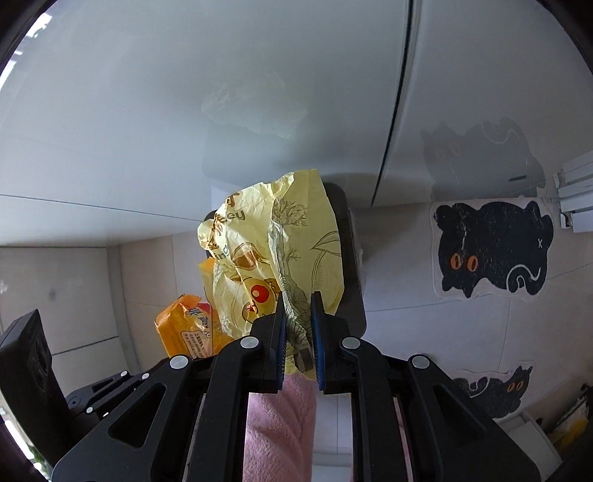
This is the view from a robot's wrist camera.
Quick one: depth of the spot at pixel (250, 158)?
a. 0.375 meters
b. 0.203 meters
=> b
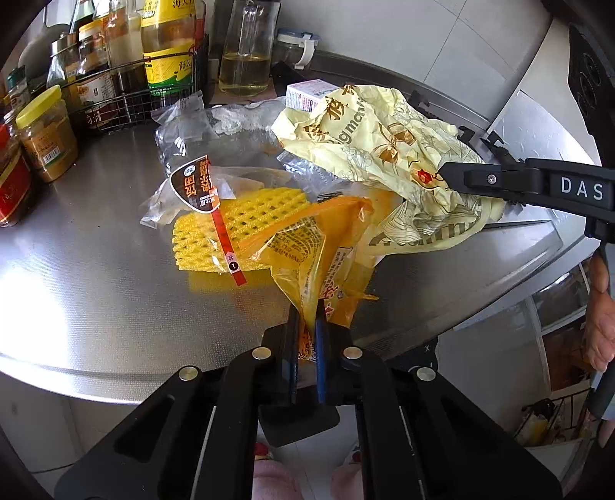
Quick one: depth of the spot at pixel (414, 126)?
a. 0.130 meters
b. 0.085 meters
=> a
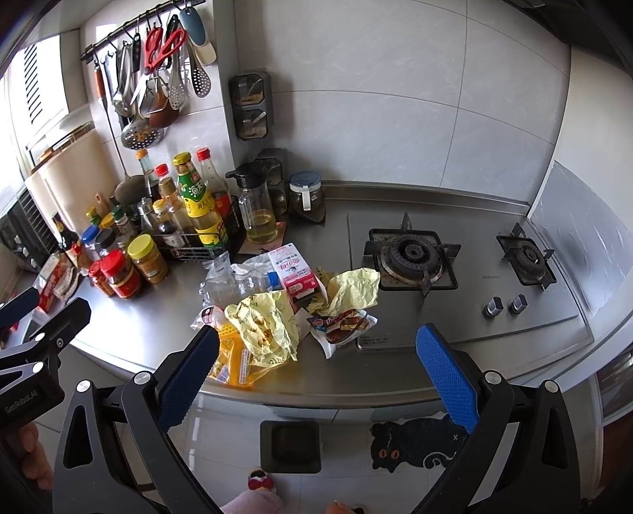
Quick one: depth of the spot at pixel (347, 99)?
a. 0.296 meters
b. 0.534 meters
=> b
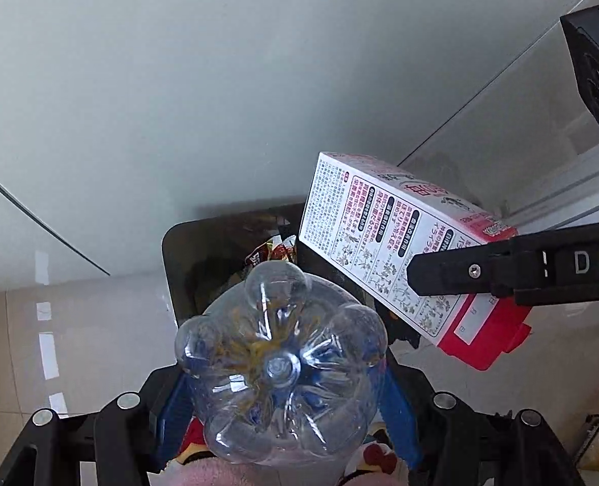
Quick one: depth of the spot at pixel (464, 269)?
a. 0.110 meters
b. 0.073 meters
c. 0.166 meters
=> a
